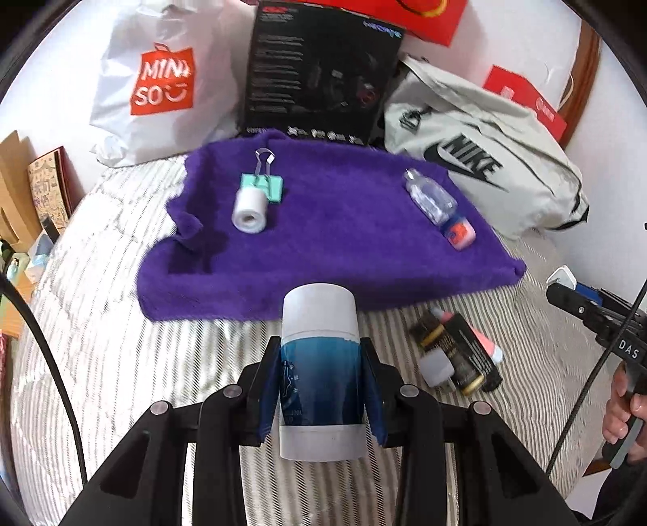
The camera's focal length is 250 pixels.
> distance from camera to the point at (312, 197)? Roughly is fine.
26cm
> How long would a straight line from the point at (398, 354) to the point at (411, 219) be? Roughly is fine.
17cm
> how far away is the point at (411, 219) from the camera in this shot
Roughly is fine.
27cm
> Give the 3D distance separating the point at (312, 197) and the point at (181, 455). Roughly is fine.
25cm
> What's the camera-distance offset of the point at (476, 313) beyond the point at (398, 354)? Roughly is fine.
4cm
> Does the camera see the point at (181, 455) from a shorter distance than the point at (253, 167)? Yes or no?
Yes
